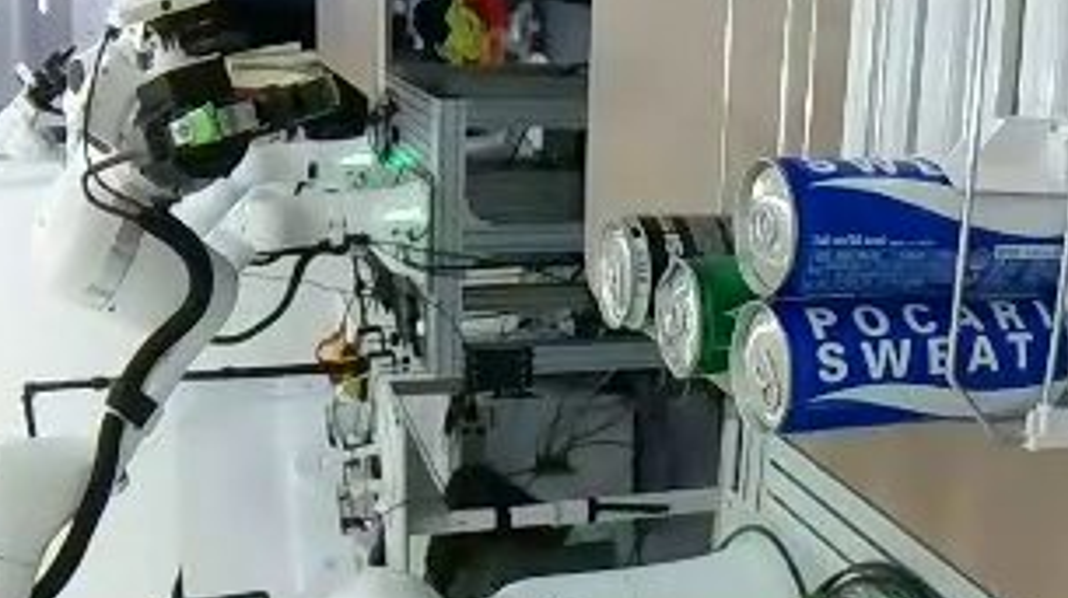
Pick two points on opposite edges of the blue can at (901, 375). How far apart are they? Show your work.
Real size ≈ 4.6 cm
Edges: (900, 302), (902, 421)
Apparent size = √((902 - 900)² + (421 - 302)²) = 119 px
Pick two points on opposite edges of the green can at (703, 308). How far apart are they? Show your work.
Real size ≈ 4.9 cm
Edges: (703, 260), (703, 375)
Apparent size = 375 - 260 = 115 px
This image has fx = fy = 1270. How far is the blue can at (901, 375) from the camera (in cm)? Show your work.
Depth = focal length × real size / apparent size = 1270 × 4.6 / 119 = 49.1 cm
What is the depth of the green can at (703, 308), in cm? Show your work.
Depth = focal length × real size / apparent size = 1270 × 4.9 / 115 = 54.1 cm
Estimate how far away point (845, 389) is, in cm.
46.7
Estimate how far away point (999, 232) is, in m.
0.47
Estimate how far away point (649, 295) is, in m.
0.59
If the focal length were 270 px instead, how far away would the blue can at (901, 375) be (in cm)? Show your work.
Depth = focal length × real size / apparent size = 270 × 4.6 / 119 = 10.4 cm
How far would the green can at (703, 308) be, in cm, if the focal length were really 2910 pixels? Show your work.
Depth = focal length × real size / apparent size = 2910 × 4.9 / 115 = 124.0 cm
